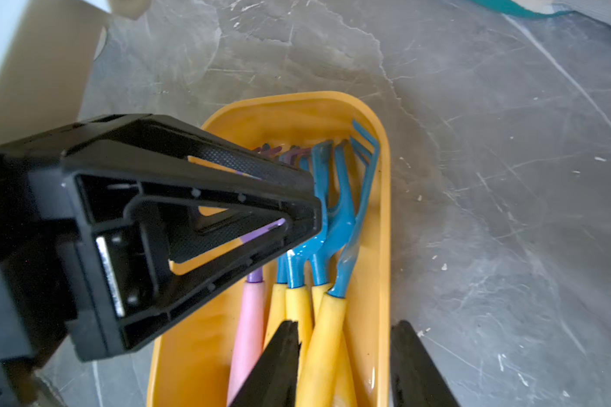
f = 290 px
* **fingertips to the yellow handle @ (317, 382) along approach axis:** 1.9 in.
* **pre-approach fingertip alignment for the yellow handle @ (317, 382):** 0.5 in left / 4.3 in down.
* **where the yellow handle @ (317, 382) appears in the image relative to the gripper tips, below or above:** Below.
